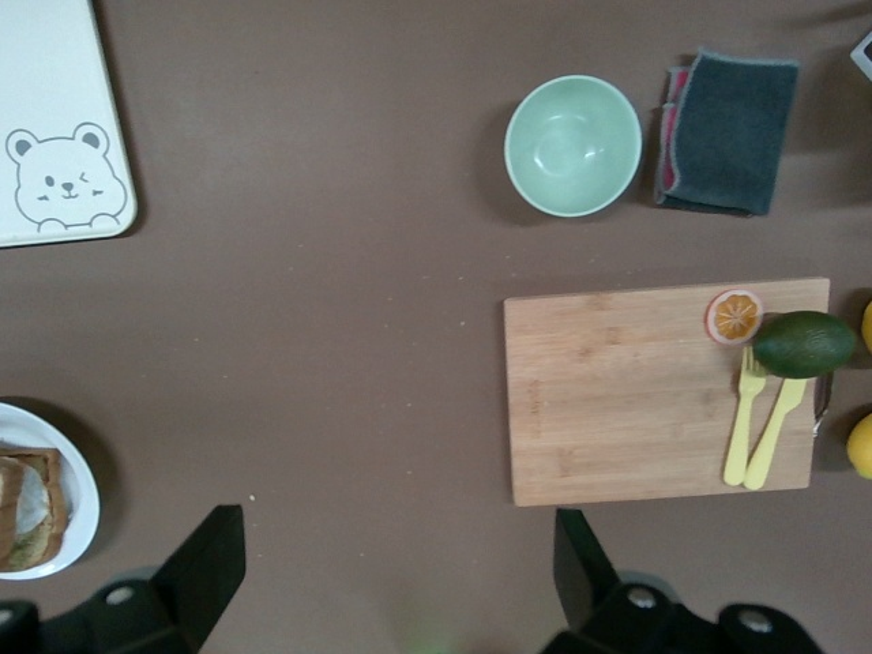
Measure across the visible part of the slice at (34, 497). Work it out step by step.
Actual span ~ 13.7 cm
Edges: (34, 448), (34, 566)
Span in pixels = 566 - 448 = 118 px
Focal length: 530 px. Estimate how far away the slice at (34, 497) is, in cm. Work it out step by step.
Distance = focal length * actual span / span in pixels = 530 * 13.7 / 118 = 61.5 cm
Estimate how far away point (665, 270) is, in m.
0.54
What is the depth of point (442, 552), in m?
0.63
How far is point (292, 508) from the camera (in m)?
0.62
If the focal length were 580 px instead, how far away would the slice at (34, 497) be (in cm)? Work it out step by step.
Distance = focal length * actual span / span in pixels = 580 * 13.7 / 118 = 67.3 cm
